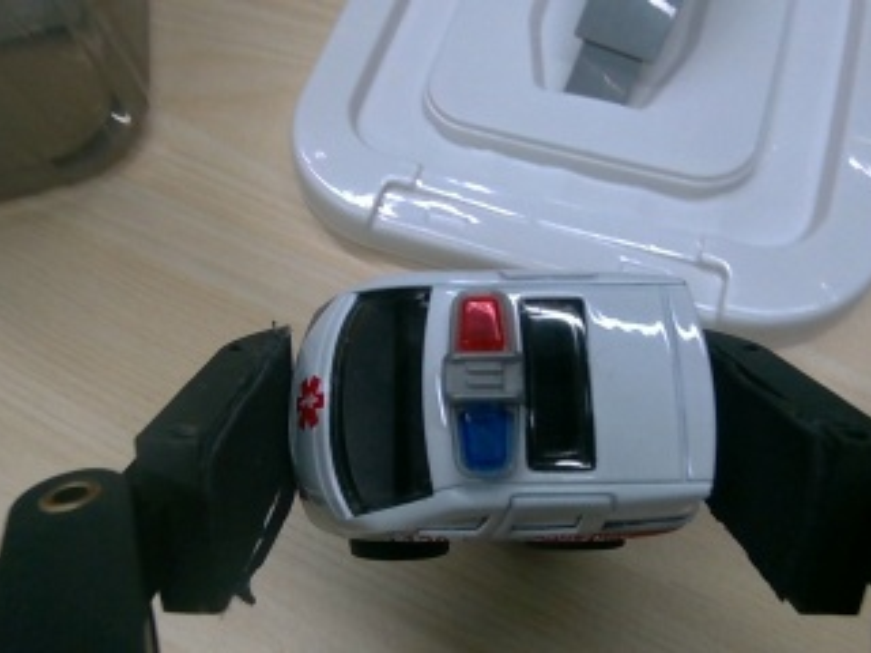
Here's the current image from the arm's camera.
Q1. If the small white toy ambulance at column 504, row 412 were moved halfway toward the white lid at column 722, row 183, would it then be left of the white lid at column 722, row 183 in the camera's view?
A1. Yes.

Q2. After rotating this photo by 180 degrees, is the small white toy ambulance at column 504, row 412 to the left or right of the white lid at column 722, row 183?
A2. Right.

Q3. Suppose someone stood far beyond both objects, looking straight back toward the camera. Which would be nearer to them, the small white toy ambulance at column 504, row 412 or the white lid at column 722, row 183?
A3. The white lid.

